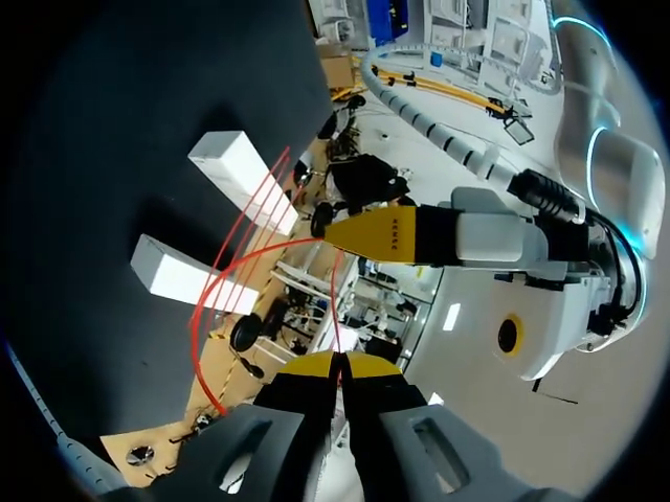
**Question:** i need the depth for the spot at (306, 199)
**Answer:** 226.3 cm.

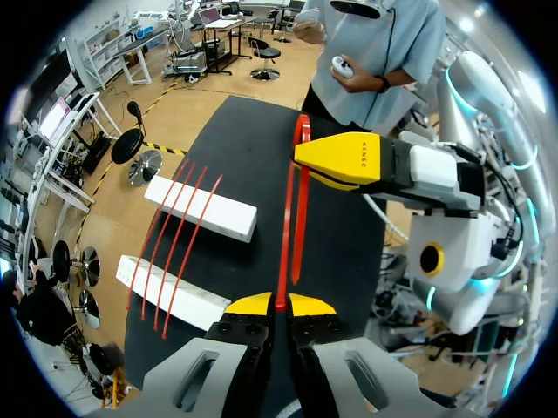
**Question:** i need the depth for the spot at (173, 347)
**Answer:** 34.1 cm.

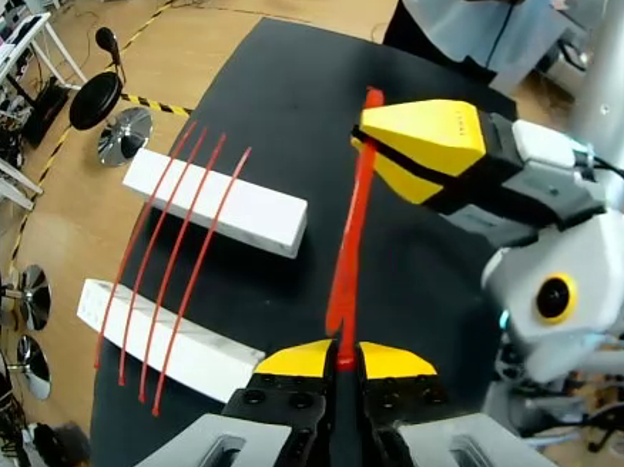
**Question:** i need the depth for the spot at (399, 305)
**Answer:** 46.4 cm.

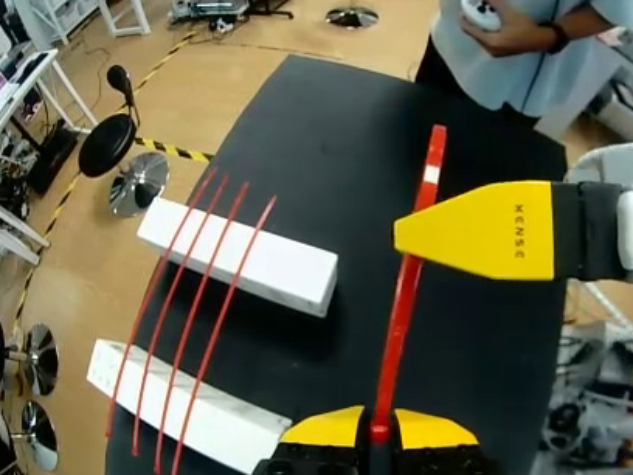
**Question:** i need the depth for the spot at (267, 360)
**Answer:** 44.7 cm.

